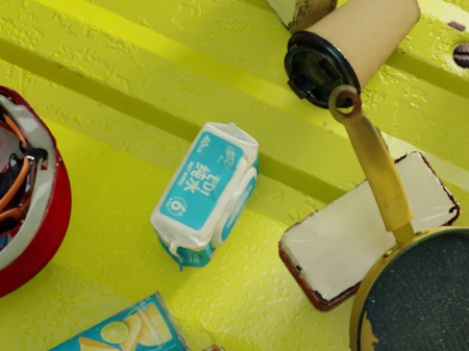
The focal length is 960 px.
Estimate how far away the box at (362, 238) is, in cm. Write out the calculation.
Opposite edges: (294, 278), (439, 178)
Actual size ≈ 17.0 cm
Apparent size = √((439 − 294)² + (278 − 178)²) = 176 px
Depth = focal length × actual size / apparent size = 960 × 17.0 / 176 = 92.7 cm
